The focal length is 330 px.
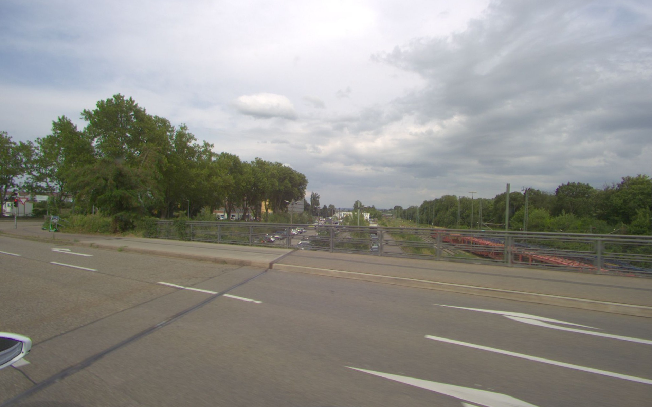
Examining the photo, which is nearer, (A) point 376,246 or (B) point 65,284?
(B) point 65,284

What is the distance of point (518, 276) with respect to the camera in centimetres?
854

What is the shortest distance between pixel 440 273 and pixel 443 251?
6.56 ft

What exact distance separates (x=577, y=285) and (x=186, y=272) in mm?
9659

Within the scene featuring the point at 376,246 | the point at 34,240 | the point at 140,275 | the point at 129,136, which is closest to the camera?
the point at 140,275

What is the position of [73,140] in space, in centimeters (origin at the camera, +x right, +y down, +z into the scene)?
(-3871, -1021, 5105)

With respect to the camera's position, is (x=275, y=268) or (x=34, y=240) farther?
(x=34, y=240)

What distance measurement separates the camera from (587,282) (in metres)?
7.86

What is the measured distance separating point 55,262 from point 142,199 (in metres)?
12.4

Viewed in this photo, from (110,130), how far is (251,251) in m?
53.6

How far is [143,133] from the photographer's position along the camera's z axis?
57.9 meters

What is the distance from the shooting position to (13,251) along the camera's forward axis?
1307 centimetres

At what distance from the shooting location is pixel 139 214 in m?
23.1

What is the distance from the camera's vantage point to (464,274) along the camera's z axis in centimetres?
872

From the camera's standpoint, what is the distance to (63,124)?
173 feet

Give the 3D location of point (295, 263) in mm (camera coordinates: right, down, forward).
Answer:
(-968, 1583, 10301)

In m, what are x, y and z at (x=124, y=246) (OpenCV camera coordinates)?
(-8.96, 1.57, 14.79)

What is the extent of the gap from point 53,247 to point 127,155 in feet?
146

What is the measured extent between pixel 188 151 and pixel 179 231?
55636mm

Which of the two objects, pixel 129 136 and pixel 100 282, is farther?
pixel 129 136

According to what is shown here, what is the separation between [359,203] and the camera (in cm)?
3777

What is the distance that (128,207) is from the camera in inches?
940

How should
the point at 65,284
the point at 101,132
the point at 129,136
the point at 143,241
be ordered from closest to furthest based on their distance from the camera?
the point at 65,284
the point at 143,241
the point at 101,132
the point at 129,136
